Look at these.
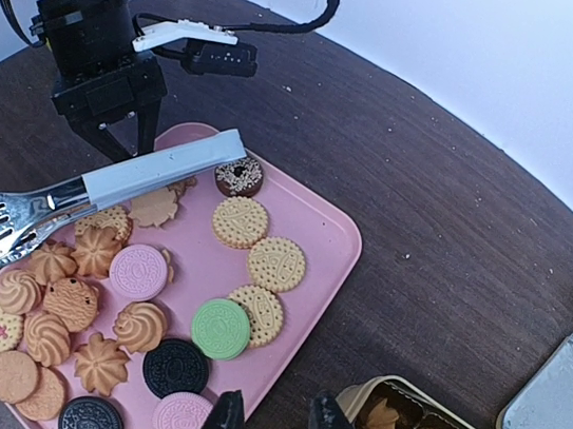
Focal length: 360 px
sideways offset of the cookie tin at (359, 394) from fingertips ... right: 54 millimetres
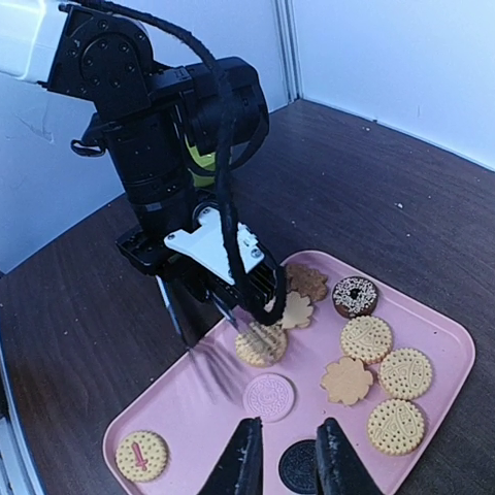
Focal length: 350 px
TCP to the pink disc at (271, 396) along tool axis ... 144 millimetres
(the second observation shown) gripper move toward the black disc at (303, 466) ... right: 14 millimetres, down: 161 millimetres and forward: 81 millimetres
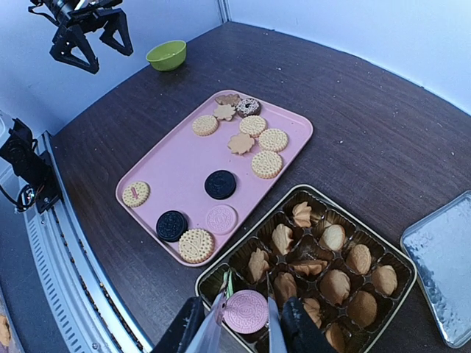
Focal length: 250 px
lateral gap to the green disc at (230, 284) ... left: 11 millimetres
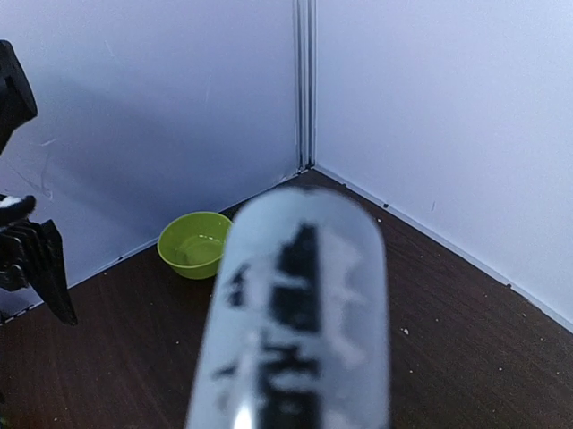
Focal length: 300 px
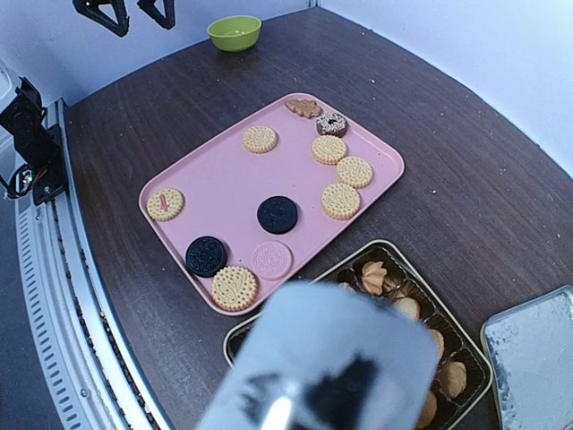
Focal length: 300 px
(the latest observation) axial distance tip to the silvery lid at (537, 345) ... 110 millimetres
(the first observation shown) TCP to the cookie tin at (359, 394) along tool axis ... 78 millimetres
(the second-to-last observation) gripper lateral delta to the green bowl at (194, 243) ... left: 152 millimetres
